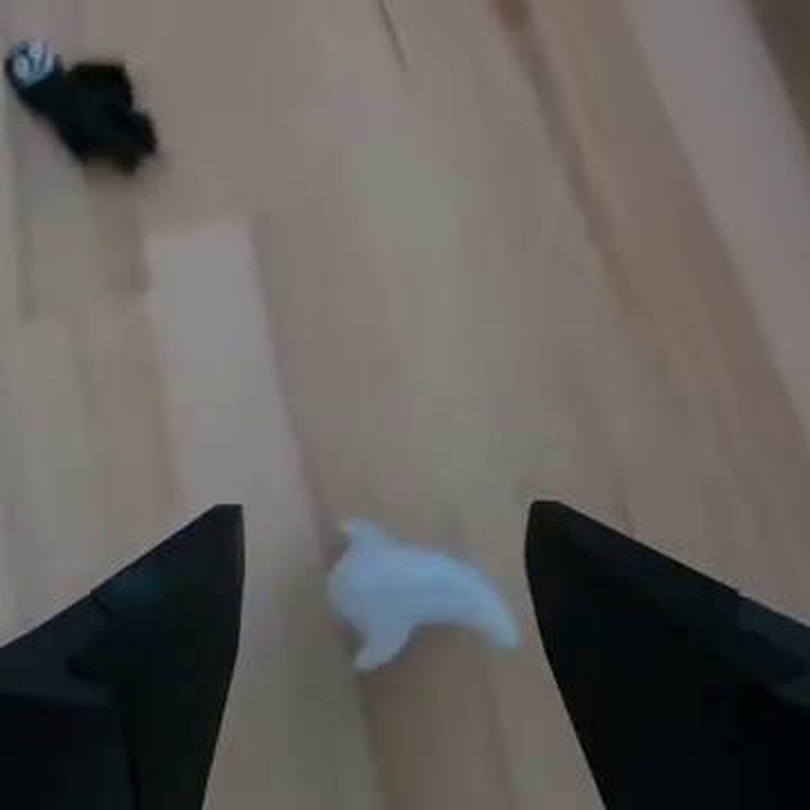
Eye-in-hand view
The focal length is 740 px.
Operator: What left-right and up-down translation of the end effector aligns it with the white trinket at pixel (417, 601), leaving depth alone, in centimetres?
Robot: 0.8 to the right / 2.0 down
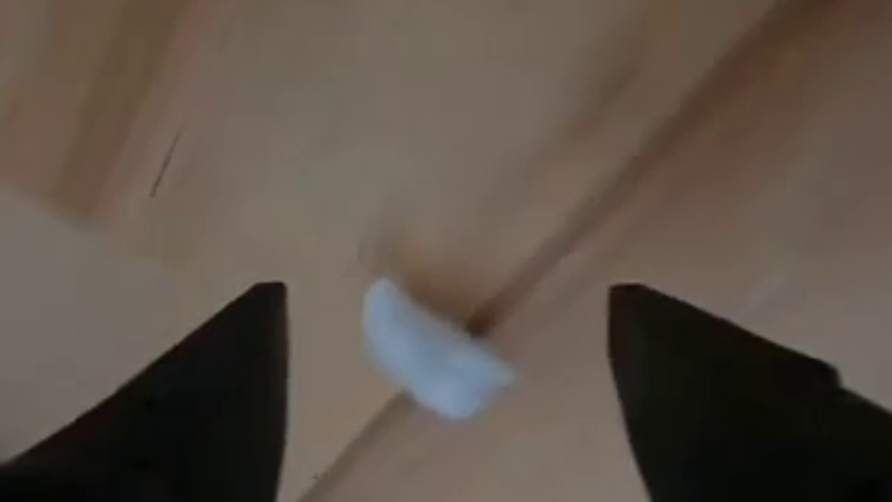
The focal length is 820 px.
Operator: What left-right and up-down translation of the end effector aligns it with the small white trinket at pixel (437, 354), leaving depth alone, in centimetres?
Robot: 0.4 to the left / 2.4 down
